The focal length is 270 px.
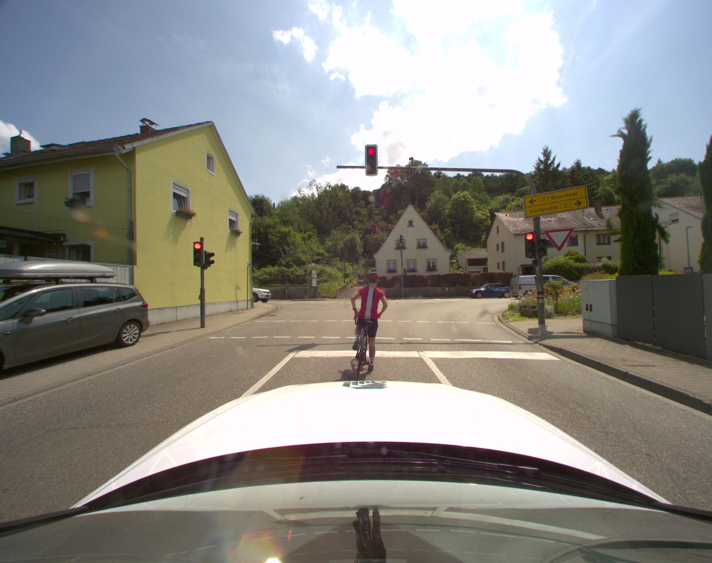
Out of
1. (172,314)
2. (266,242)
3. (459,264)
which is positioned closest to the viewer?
(172,314)

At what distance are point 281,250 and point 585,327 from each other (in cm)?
4121

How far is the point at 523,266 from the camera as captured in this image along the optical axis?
3331 centimetres

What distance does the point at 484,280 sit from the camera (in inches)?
1123

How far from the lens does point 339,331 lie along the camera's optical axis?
27.0 feet

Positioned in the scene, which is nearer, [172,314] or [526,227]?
[172,314]

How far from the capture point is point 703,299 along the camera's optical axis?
4.49 metres

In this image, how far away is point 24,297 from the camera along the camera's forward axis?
4.84 m

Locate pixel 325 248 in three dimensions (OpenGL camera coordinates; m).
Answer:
(-7.11, 6.08, -52.86)

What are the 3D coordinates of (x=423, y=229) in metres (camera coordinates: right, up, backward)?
(8.13, 6.52, -34.73)

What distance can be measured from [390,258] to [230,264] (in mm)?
23067

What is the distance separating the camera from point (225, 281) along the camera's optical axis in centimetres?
1460

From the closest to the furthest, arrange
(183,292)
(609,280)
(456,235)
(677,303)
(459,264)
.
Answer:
(677,303), (609,280), (183,292), (459,264), (456,235)

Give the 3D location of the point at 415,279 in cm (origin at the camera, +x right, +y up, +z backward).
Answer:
(599, 8, -2931)

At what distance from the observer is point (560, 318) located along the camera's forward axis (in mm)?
9552

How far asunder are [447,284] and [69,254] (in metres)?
28.1

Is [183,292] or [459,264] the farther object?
[459,264]

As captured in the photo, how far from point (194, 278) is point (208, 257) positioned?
2.95 meters

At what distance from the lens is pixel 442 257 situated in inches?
1354

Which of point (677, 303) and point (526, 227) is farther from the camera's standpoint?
point (526, 227)

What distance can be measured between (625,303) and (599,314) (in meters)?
0.79

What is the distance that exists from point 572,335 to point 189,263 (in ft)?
46.5

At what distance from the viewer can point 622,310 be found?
6059 mm
